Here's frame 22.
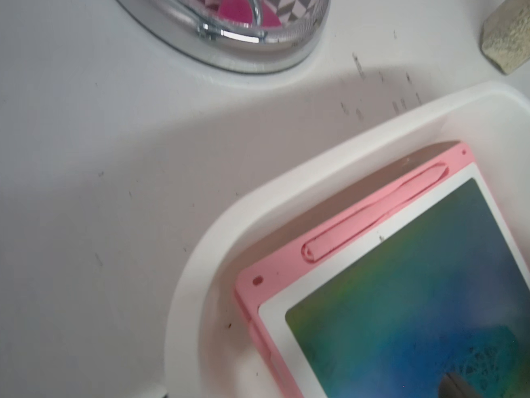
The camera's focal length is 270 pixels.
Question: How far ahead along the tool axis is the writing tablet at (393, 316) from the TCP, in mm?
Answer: 46 mm

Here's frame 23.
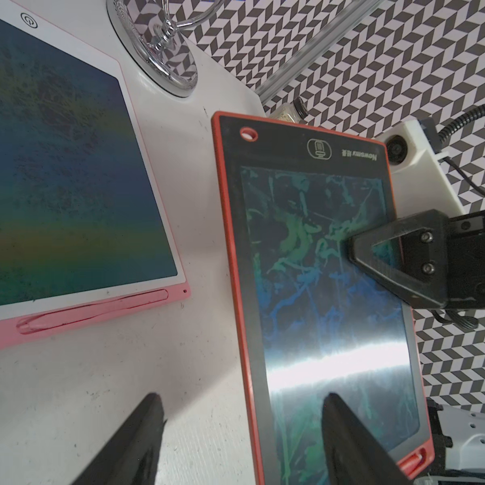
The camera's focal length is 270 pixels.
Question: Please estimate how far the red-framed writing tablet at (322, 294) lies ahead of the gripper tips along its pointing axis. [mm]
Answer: 78 mm

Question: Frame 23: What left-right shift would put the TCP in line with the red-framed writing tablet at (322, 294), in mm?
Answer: 60 mm right

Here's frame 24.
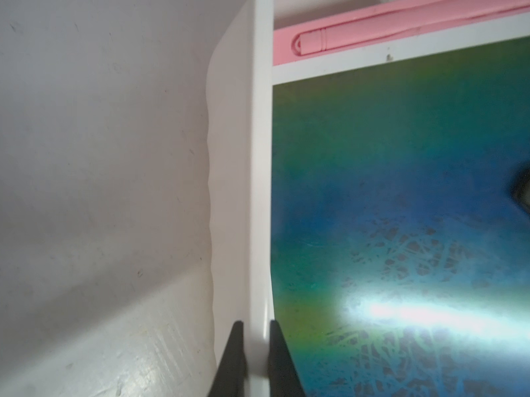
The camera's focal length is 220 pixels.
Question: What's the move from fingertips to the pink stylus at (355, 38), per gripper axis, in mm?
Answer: 56 mm right, 108 mm up and 66 mm forward

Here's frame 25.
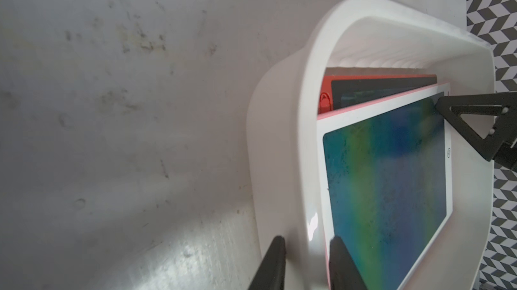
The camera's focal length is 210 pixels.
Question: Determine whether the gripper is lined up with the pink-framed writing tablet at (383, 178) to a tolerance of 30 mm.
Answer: No

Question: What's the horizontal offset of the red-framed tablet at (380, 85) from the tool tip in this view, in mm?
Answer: 71 mm right

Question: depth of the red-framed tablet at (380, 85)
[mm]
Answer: 171 mm

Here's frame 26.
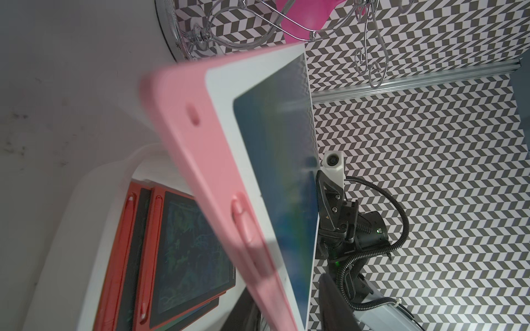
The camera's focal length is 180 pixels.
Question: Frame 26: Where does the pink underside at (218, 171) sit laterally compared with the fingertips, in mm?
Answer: 16 mm left

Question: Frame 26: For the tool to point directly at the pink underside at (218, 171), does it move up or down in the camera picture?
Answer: Up

